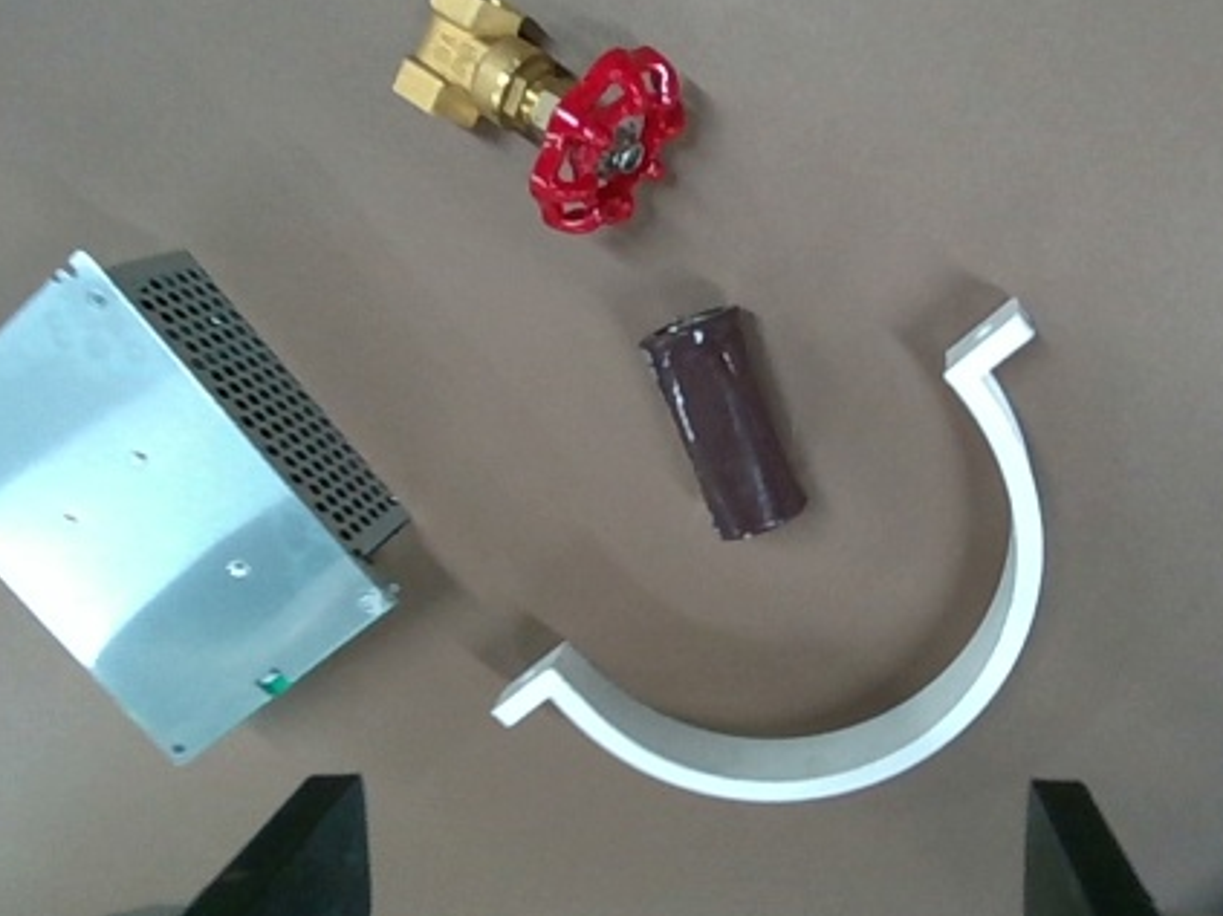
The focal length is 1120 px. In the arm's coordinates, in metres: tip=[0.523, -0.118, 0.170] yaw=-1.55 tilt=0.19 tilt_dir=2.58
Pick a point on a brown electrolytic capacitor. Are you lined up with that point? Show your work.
Brown electrolytic capacitor: at (721, 426)
Where the gripper would land: (786, 507)
Offset right in the picture: about -0.018 m
Offset up in the picture: about 0.022 m
Picture right, in the arm's axes = (cos(yaw), sin(yaw)) = (cos(-1.55), sin(-1.55)) = (0.021, -1.000)
Picture up, in the arm's axes = (-sin(yaw), cos(yaw)) = (1.000, 0.021)
Move = offset right * picture right + offset up * picture up = -0.018 * (0.021, -1.000) + 0.022 * (1.000, 0.021) = (0.022, 0.018) m
Goal = tip + move = (0.523, -0.118) + (0.022, 0.018) = (0.545, -0.100) m
Length of the move = sqrt(0.022^2 + 0.018^2) = 0.028 m
Lined up (within 0.02 m)? 0.028 >= 0.02, so no
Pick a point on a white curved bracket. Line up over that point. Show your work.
White curved bracket: at (920, 723)
Where the gripper would land: (786, 507)
Offset right in the picture: about 0.039 m
Offset up in the picture: about -0.071 m
Picture right, in the arm's axes = (cos(yaw), sin(yaw)) = (cos(-1.55), sin(-1.55)) = (0.021, -1.000)
Picture up, in the arm's axes = (-sin(yaw), cos(yaw)) = (1.000, 0.021)
Move = offset right * picture right + offset up * picture up = 0.039 * (0.021, -1.000) + (-0.071) * (1.000, 0.021) = (-0.070, -0.040) m
Goal = tip + move = (0.523, -0.118) + (-0.070, -0.040) = (0.453, -0.158) m
Length of the move = sqrt((-0.070)^2 + (-0.040)^2) = 0.081 m
Lined up to begin with (within 0.02 m)? 0.081 >= 0.02, so no
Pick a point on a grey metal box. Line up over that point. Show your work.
Grey metal box: at (137, 495)
Where the gripper would land: (786, 507)
Offset right in the picture: about -0.187 m
Offset up in the picture: about 0.003 m
Picture right, in the arm's axes = (cos(yaw), sin(yaw)) = (cos(-1.55), sin(-1.55)) = (0.021, -1.000)
Picture up, in the arm's axes = (-sin(yaw), cos(yaw)) = (1.000, 0.021)
Move = offset right * picture right + offset up * picture up = -0.187 * (0.021, -1.000) + 0.003 * (1.000, 0.021) = (-0.001, 0.187) m
Goal = tip + move = (0.523, -0.118) + (-0.001, 0.187) = (0.522, 0.069) m
Length of the move = sqrt((-0.001)^2 + 0.187^2) = 0.187 m
Lined up to begin with (within 0.02 m)? 0.187 >= 0.02, so no
